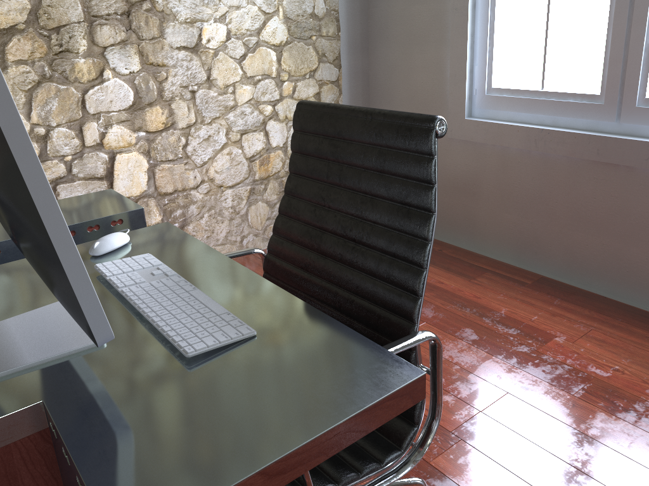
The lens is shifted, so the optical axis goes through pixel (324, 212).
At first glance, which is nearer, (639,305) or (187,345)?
(187,345)

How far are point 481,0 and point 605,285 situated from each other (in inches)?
57.5

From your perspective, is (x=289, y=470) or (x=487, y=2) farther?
(x=487, y=2)

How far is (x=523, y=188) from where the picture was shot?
2.72m

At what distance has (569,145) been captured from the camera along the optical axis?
247 cm

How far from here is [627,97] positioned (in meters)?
2.30

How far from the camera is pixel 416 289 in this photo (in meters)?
1.03

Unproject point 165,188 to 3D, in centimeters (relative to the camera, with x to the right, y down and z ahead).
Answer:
(-77, -11, 272)

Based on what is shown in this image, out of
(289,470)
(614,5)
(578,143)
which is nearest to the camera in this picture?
(289,470)

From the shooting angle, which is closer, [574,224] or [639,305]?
[639,305]

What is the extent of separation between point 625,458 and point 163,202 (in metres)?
2.13

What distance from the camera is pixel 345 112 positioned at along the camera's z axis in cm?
117

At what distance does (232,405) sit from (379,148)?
1.92 ft

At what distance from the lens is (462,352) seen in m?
2.09

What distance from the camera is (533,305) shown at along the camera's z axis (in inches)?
94.4

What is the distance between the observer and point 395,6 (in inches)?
122

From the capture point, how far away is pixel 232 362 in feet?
2.66

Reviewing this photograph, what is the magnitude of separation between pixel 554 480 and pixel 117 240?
1.29m

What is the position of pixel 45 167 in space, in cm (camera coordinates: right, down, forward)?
(-117, -19, 236)

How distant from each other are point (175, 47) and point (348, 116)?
1.70 metres

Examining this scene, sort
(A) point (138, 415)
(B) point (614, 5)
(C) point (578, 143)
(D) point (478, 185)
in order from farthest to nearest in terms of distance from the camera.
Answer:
1. (D) point (478, 185)
2. (C) point (578, 143)
3. (B) point (614, 5)
4. (A) point (138, 415)

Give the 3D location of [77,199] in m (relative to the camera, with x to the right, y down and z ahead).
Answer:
(-0.72, -0.04, 1.65)

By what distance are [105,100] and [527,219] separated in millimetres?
2036
